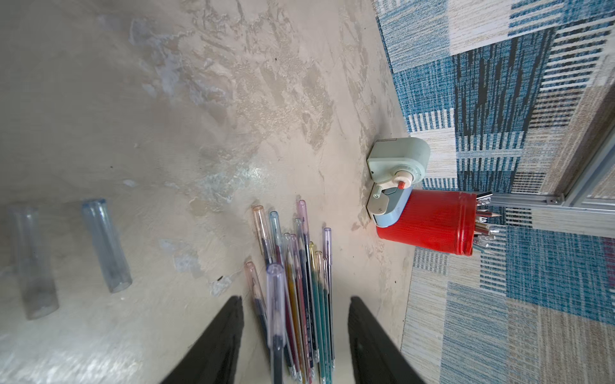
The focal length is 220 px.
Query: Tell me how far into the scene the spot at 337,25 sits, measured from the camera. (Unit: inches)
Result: 11.5 inches
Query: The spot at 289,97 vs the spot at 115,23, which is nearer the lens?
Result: the spot at 115,23
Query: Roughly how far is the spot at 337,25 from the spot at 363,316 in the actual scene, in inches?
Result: 12.9 inches
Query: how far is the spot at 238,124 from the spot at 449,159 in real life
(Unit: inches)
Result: 28.6 inches
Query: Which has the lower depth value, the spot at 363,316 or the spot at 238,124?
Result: the spot at 363,316
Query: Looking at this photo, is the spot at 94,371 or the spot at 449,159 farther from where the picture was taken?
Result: the spot at 449,159
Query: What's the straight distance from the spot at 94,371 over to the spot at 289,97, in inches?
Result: 9.0 inches
